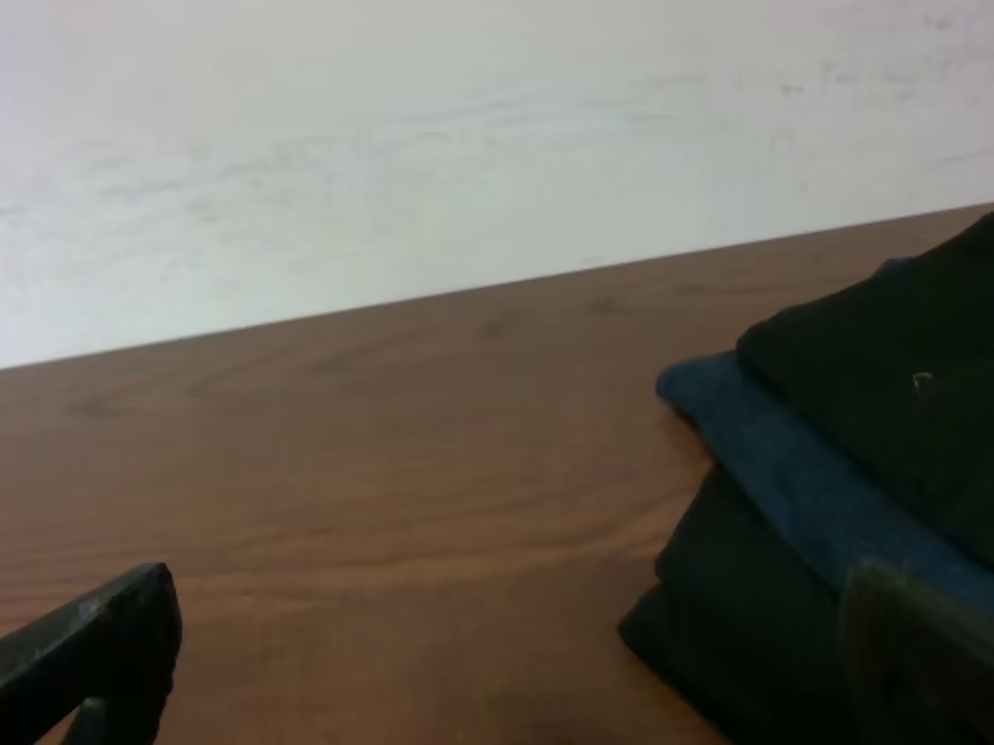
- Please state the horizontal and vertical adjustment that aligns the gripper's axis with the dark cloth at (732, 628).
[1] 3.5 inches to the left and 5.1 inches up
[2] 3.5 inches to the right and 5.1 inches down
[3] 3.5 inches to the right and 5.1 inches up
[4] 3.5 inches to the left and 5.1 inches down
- 2
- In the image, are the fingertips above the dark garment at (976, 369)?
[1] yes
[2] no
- 2
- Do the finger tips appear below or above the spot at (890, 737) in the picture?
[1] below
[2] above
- 2
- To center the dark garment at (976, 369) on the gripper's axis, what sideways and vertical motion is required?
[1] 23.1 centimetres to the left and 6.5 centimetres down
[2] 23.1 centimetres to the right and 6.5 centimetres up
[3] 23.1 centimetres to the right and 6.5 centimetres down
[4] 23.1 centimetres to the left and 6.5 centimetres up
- 3
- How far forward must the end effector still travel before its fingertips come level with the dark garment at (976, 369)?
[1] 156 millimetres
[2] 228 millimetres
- 2
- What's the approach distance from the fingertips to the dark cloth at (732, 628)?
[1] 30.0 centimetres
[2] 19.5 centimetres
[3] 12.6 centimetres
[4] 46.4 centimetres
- 3
